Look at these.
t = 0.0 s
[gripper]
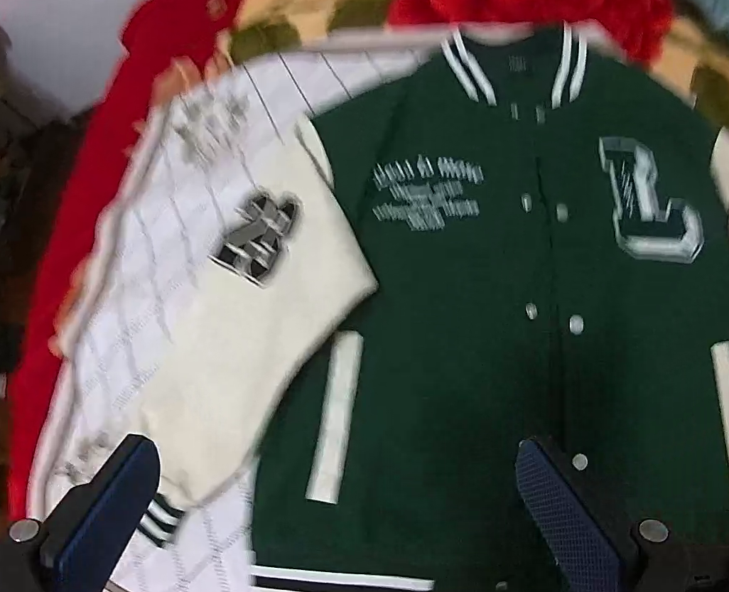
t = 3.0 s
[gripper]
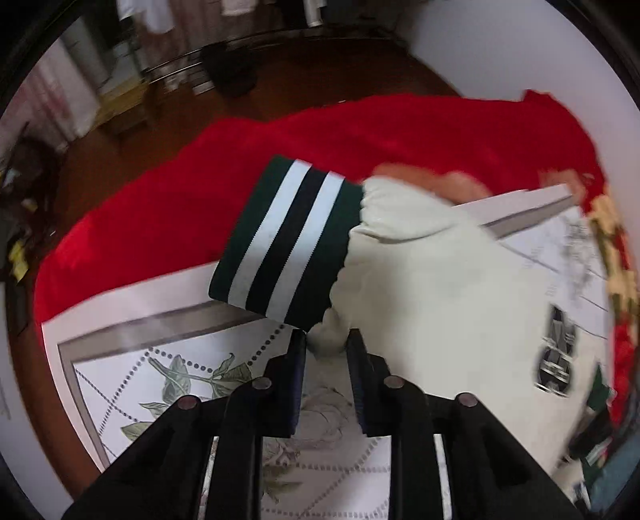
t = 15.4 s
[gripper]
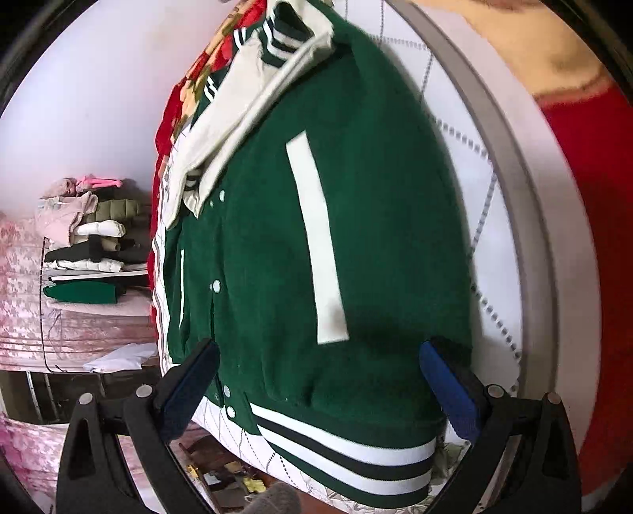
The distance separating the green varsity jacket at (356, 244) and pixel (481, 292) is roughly 7.4 centimeters.
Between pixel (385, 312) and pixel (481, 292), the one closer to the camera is pixel (481, 292).
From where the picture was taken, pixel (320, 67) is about 16.4 centimeters away.
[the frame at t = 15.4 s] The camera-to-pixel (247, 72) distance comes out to 25.1 centimeters.
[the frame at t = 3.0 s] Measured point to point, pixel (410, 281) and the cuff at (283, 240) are 7.0 centimeters apart.
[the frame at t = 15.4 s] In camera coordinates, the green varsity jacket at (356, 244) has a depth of 13.9 centimeters.
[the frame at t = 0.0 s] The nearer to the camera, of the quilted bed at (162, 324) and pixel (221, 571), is pixel (221, 571).
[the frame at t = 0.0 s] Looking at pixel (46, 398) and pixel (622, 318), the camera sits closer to pixel (622, 318).
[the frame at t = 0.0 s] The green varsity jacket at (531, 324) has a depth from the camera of 37.4 centimeters.
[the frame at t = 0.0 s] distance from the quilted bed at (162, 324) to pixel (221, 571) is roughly 28.4 centimeters
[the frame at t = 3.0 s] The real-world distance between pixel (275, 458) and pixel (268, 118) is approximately 85.9 centimeters.
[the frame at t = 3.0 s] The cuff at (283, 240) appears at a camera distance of 12.4 centimeters.
